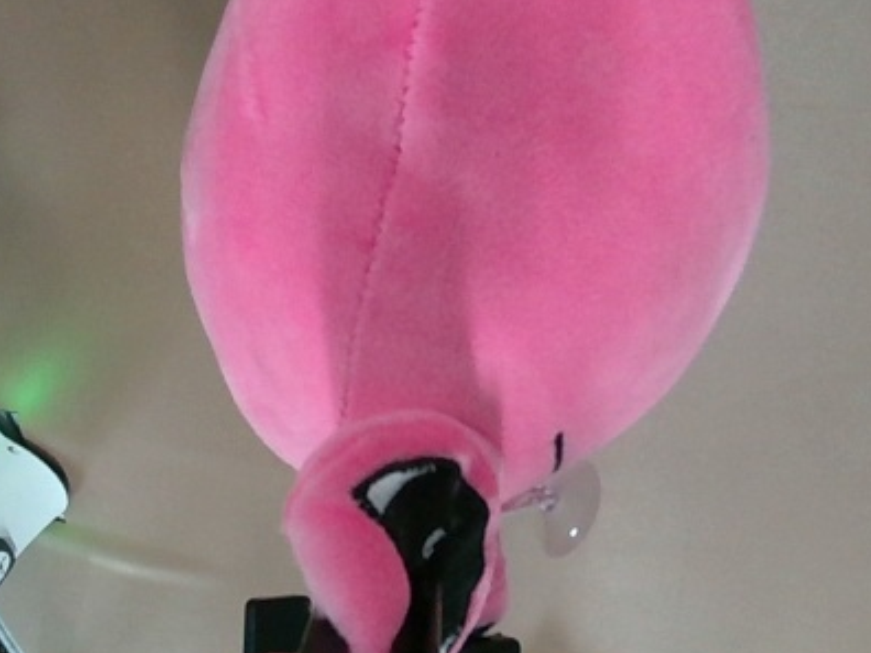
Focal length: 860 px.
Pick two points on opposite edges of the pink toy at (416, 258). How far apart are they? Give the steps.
Real size ~ 12.1 cm
Opposite edges: (196, 101), (638, 417)
Size in pixels = sqrt((638 - 196)**2 + (417 - 101)**2) = 543 px
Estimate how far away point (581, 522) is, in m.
0.739
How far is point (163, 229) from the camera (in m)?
0.638
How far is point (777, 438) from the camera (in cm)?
62.8
